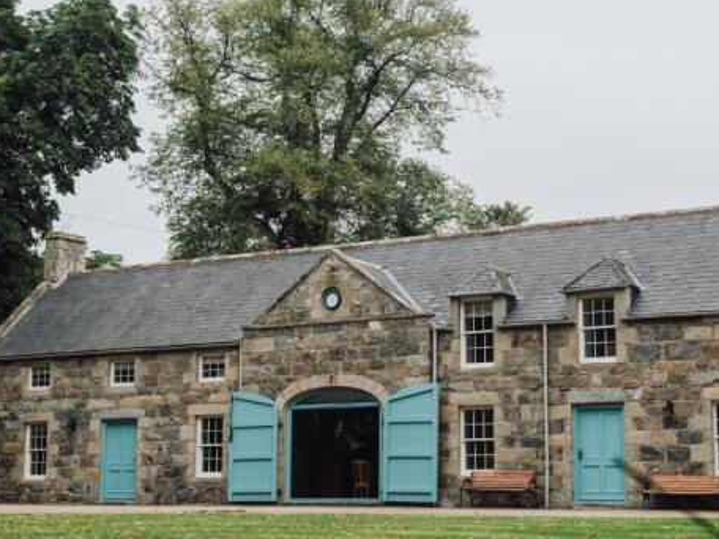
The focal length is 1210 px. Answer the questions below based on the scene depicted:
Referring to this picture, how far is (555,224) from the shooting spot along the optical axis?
2750cm

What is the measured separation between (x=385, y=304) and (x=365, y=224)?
15.7m

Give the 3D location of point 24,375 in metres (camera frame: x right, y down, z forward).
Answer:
(-8.63, 2.74, 31.46)

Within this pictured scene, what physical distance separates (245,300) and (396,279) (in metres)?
4.23

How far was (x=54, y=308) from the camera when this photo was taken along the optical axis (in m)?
33.2

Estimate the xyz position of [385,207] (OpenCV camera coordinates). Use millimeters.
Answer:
(886, -2118, 41157)

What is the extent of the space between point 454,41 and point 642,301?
2242 cm

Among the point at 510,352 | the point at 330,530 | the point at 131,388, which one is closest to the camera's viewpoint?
the point at 330,530

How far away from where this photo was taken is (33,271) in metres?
37.6

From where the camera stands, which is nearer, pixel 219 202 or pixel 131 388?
pixel 131 388

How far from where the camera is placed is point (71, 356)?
30608 millimetres

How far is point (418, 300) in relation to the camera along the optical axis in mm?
26673

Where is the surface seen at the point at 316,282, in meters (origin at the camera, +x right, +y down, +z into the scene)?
(-0.96, 0.30, 26.76)

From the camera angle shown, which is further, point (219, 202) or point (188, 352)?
point (219, 202)

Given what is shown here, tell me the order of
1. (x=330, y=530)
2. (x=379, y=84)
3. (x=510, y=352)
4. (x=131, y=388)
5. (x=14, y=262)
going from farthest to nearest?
(x=379, y=84) > (x=14, y=262) > (x=131, y=388) > (x=510, y=352) > (x=330, y=530)

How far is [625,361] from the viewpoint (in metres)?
23.6

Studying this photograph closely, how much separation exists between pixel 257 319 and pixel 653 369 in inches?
361

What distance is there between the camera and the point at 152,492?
1113 inches

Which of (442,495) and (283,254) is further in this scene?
(283,254)

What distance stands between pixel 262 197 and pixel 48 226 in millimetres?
7639

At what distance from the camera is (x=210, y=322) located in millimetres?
29357

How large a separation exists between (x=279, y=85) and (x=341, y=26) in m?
3.63

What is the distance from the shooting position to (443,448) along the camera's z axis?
82.5 ft
